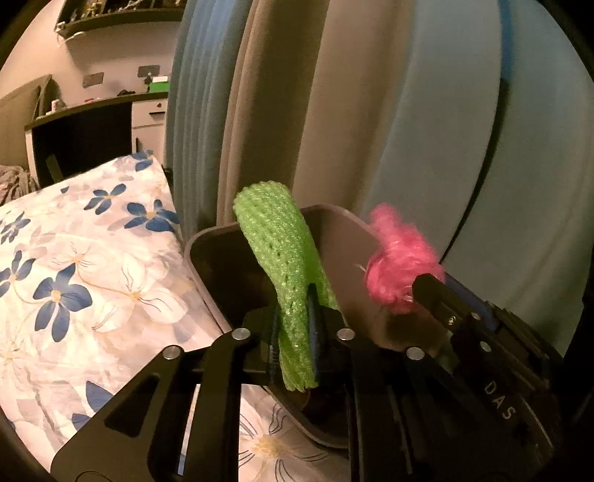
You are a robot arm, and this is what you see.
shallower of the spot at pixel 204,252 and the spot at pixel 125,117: the spot at pixel 204,252
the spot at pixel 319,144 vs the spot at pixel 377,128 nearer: the spot at pixel 377,128
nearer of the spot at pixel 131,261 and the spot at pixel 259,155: the spot at pixel 131,261
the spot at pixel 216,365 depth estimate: 6.1 cm
